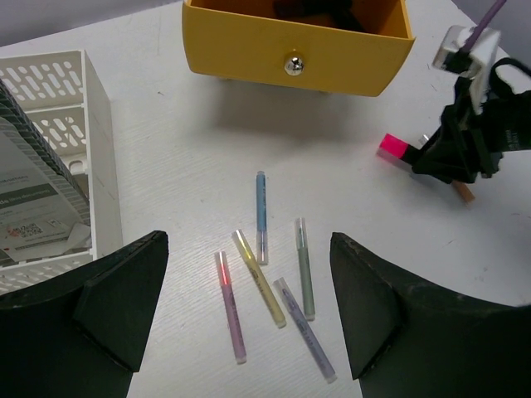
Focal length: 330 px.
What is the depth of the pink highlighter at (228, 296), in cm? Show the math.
Actual span: about 12.2 cm
Edge pixels: (219, 251), (242, 363)
Span in the image = sqrt((242 - 219)^2 + (363 - 251)^2) = 114 px
Depth = focal length * actual span / span in the image = 330 * 12.2 / 114 = 35.3 cm
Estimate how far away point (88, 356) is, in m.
0.082
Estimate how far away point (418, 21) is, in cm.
58.8
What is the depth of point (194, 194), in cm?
40.9
